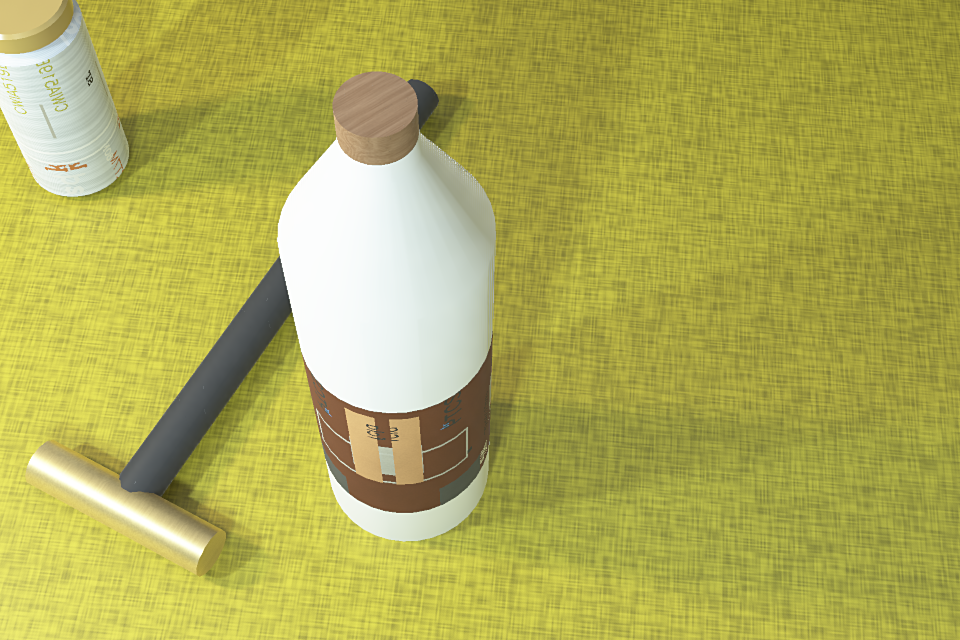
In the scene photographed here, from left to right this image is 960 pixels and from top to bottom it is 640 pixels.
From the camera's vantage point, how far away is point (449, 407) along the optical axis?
59.3cm

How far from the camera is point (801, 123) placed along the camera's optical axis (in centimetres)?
86.1

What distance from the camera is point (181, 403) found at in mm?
727

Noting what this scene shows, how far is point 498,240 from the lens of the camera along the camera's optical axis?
81.3 centimetres

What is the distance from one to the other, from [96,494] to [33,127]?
8.61 inches

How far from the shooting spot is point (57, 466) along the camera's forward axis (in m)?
0.71

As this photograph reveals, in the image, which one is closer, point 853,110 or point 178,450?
point 178,450

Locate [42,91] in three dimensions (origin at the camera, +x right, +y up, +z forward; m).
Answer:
(-0.242, 0.127, 0.736)

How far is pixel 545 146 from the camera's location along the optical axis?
0.85 m

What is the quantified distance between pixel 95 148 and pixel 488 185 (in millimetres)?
239

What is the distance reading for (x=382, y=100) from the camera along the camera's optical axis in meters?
0.47

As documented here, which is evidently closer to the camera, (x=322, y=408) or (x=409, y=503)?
(x=322, y=408)

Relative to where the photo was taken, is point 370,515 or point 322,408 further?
point 370,515

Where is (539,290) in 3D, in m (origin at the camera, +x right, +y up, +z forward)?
(0.036, 0.018, 0.795)

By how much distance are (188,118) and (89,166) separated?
0.275 feet

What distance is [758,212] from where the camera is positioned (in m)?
0.82

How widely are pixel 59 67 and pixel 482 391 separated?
309 millimetres
